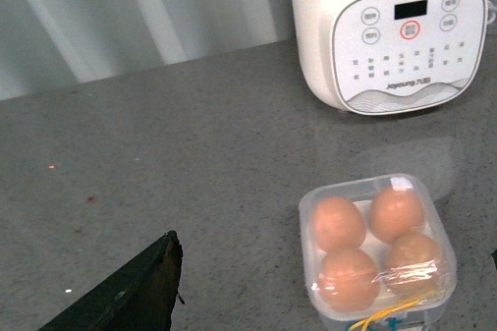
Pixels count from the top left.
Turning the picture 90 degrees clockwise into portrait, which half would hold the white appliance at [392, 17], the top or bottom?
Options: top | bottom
bottom
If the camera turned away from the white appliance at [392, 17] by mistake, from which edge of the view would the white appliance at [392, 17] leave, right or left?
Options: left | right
right
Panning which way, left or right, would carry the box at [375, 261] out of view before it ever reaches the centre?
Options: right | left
left
